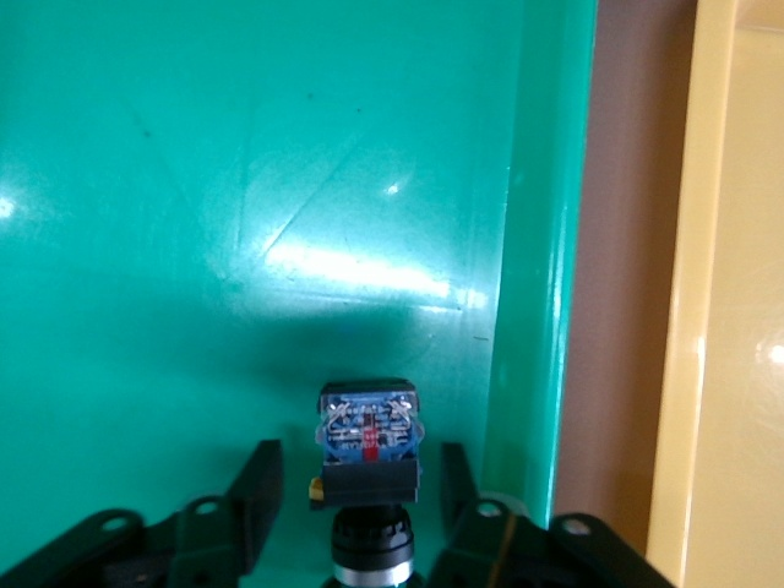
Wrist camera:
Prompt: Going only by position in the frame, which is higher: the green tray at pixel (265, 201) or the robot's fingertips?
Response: the green tray at pixel (265, 201)

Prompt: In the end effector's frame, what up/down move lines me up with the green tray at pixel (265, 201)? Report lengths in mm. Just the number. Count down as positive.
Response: -94

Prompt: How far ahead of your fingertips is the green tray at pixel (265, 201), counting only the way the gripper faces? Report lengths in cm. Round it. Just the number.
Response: 4

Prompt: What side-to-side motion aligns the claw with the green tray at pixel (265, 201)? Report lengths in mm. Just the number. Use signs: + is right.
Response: -40

